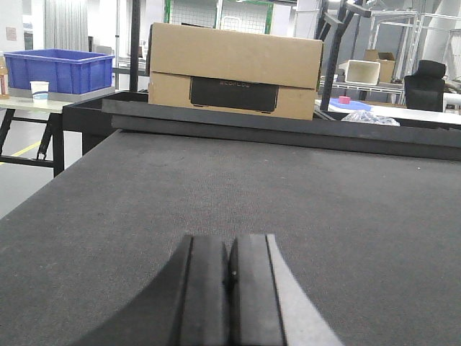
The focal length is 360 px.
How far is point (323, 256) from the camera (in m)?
0.441
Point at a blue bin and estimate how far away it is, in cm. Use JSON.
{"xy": [73, 71], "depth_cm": 140.9}
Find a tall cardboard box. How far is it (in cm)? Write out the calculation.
Location: (210, 68)
Opposite edges: (150, 62), (317, 81)
Size in pixels = √((317 − 150)² + (81 − 62)²) = 168 px
True size ≈ 44.0 cm
Depth = focal length × true size / size in pixels = 360 × 44.0 / 168 = 94.3 cm
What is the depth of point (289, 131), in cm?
95.1
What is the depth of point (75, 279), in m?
0.362
